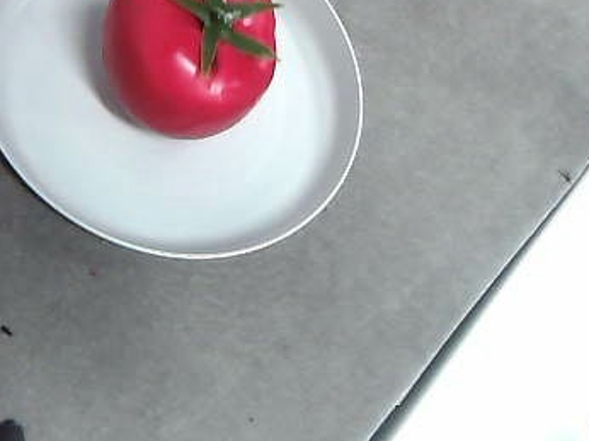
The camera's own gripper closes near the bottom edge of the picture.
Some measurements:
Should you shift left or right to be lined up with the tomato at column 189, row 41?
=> Left.
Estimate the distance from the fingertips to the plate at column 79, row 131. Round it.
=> 27 cm.
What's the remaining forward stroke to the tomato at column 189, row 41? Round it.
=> 23 cm.
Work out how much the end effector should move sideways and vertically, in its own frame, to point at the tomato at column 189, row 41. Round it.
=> 5 cm to the left, then 4 cm up.
